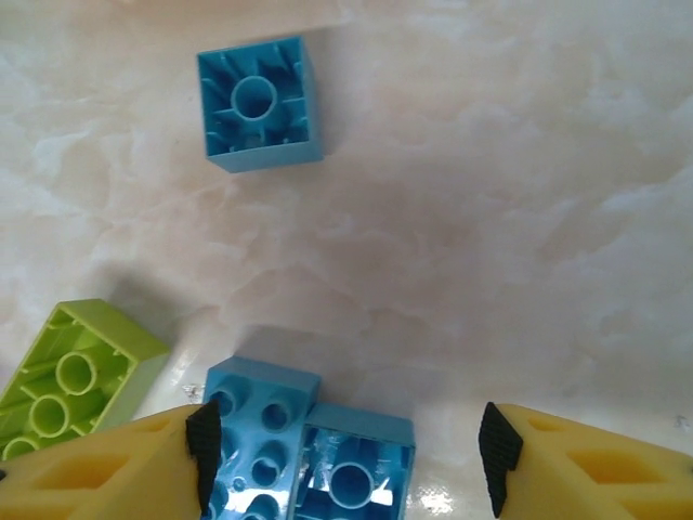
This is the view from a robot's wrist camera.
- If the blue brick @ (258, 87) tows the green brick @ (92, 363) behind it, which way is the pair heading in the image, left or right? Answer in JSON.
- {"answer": "right"}
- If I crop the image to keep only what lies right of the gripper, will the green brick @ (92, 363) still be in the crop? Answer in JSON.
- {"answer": "no"}
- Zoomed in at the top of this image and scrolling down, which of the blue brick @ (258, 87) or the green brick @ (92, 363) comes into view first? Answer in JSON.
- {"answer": "the blue brick"}
